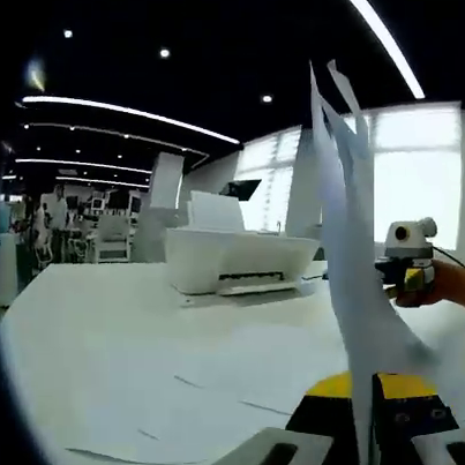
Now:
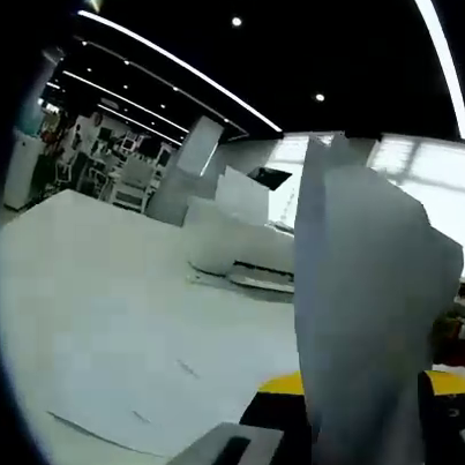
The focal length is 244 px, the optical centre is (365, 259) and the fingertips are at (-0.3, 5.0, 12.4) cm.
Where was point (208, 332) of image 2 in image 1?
[204, 346]
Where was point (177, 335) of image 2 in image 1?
[174, 356]
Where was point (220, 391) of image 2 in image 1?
[223, 396]
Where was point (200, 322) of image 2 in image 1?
[195, 339]
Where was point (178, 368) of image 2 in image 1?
[180, 385]
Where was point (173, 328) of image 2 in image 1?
[170, 351]
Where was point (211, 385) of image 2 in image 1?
[216, 393]
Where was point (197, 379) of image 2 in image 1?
[200, 389]
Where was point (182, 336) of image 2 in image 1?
[180, 356]
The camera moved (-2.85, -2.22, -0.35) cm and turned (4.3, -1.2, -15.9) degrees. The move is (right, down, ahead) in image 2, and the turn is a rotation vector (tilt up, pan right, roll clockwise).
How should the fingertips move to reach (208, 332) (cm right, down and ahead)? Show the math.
Match in image 1: (204, 346)
Lens distortion: too large to triangulate
Depth by eye ≈ 25.4 cm
Right of the camera ≈ -20.1 cm
Down from the camera ≈ 9.3 cm
From the fingertips = (right, down, depth) - fingertips = (-20.1, 9.3, 25.4) - (-0.3, 5.0, 12.4) = (-19.8, 4.3, 13.0) cm
Between the fingers? no
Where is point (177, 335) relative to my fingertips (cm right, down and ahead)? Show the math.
Match in image 1: (174, 356)
Lens distortion: too large to triangulate
Depth by eye ≈ 20.8 cm
Right of the camera ≈ -21.7 cm
Down from the camera ≈ 8.7 cm
From the fingertips = (right, down, depth) - fingertips = (-21.7, 8.7, 20.8) - (-0.3, 5.0, 12.4) = (-21.4, 3.7, 8.4) cm
Between the fingers? no
